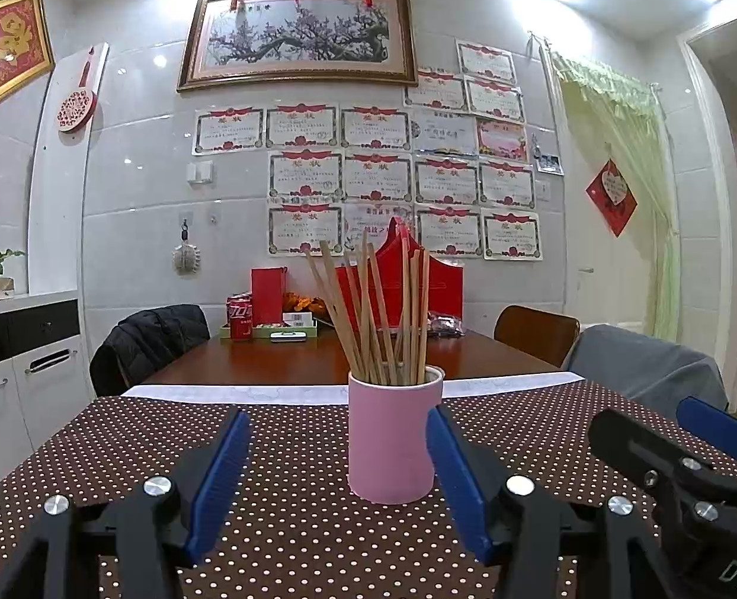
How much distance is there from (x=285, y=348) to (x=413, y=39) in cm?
136.6

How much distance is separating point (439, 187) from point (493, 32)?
93.3 centimetres

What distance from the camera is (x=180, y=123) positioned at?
3.946 feet

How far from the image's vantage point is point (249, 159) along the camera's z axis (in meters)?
1.257

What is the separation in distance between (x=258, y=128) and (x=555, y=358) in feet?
4.206

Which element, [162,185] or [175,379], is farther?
[162,185]

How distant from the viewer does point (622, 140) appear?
58.54 inches

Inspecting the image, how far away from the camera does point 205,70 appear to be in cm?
118.2

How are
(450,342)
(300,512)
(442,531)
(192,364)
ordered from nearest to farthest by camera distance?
(442,531) < (300,512) < (192,364) < (450,342)

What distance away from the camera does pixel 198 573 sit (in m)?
0.174

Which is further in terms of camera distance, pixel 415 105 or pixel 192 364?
pixel 415 105

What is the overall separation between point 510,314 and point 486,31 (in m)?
1.345

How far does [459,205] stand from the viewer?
1.379m

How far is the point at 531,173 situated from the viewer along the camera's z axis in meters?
1.417

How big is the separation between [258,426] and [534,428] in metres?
0.355

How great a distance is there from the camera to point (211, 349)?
2.794ft

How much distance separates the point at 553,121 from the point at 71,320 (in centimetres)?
229.2

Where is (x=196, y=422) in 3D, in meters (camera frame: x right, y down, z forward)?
(-0.223, 0.160, 0.421)

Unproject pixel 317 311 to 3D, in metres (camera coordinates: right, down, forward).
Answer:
(-0.169, 0.041, 1.204)

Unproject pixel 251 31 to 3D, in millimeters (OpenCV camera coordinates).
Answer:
(-461, -1156, 1191)

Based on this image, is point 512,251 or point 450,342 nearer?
point 450,342

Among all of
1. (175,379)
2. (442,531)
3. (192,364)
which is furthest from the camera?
(192,364)

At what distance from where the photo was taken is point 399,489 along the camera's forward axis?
0.278 meters
